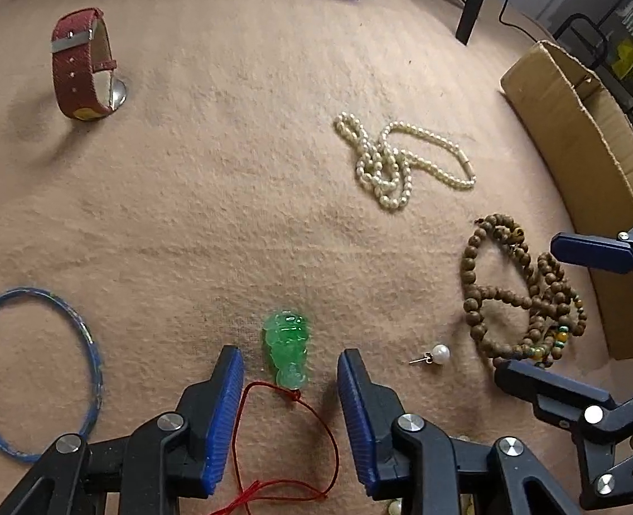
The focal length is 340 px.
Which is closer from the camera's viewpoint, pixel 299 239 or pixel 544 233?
pixel 299 239

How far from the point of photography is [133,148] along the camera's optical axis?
13.5 cm

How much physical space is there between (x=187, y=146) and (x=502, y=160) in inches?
7.91

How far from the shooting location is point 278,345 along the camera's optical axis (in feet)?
0.404

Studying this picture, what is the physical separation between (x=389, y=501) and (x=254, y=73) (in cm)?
22.3

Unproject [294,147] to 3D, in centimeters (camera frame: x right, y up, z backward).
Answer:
(-1.0, 5.3, -15.9)

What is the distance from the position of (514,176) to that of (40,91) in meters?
0.305

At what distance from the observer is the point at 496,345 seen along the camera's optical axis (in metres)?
0.142

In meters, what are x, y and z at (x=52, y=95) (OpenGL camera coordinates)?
(-0.142, 0.092, -0.132)

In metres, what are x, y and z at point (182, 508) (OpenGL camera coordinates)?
(-0.047, -0.091, -0.094)

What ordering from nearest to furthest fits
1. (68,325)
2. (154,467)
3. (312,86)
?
(154,467)
(68,325)
(312,86)

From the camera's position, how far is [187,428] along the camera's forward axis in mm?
72

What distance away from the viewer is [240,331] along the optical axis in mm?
123

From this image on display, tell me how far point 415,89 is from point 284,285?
16.6cm

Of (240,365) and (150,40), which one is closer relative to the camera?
(240,365)

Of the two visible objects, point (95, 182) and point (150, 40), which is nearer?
point (95, 182)

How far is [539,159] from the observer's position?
0.752ft

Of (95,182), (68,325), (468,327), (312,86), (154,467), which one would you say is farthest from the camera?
(312,86)

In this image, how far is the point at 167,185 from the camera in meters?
0.134

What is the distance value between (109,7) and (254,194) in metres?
0.202

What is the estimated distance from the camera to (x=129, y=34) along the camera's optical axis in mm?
161

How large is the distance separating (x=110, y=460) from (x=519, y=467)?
0.316 ft

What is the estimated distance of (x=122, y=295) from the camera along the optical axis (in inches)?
4.49
